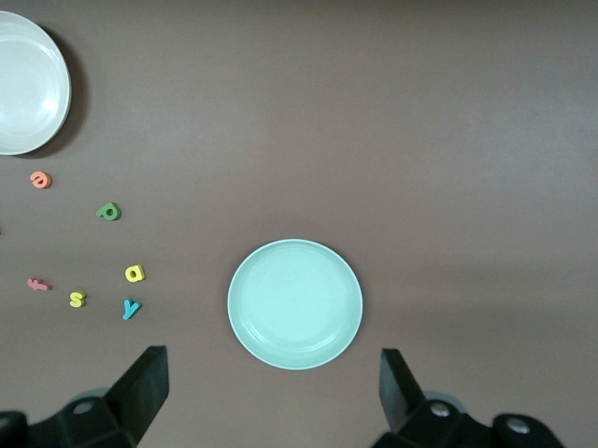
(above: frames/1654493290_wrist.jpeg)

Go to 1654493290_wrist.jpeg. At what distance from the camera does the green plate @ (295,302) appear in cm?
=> 55.0 centimeters.
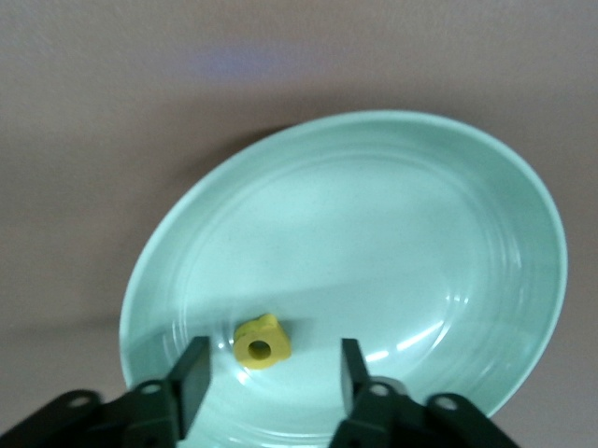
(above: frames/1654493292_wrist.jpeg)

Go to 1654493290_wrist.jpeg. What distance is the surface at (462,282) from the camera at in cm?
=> 53.2 centimeters.
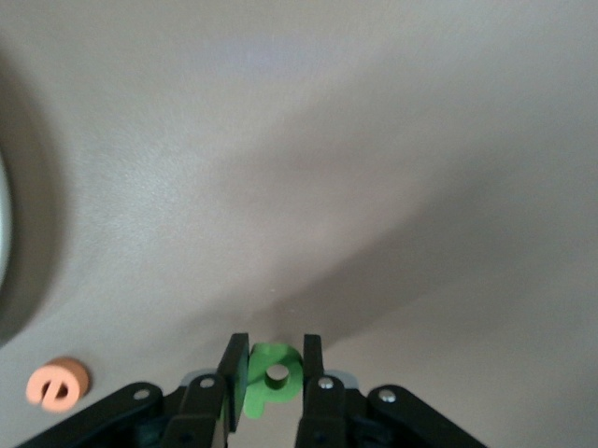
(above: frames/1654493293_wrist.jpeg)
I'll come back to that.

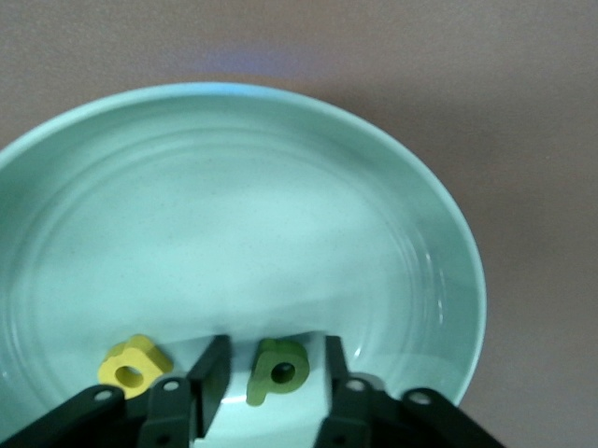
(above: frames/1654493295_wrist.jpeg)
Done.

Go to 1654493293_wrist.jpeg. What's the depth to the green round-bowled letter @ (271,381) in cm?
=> 15.1 centimeters.
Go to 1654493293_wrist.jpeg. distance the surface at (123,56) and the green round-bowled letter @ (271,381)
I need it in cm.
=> 15.7 centimeters.
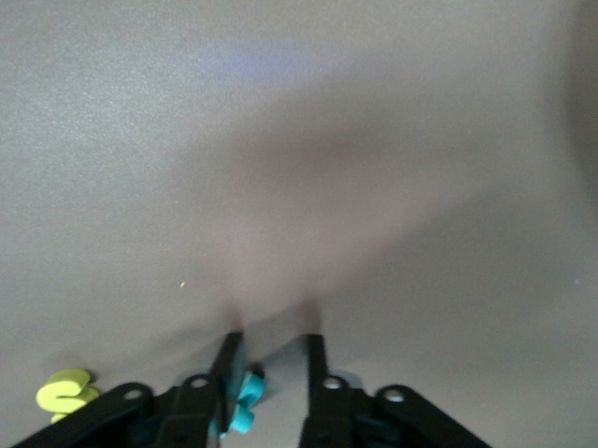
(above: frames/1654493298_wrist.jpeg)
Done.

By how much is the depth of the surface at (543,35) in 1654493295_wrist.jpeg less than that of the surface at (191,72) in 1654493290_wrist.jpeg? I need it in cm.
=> 39.4 centimeters.
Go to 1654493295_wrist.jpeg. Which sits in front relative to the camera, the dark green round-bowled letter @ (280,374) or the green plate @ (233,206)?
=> The green plate.
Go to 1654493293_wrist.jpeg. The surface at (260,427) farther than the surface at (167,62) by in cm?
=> 3.4 centimeters.
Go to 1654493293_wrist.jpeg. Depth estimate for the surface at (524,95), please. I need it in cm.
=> 16.8 centimeters.
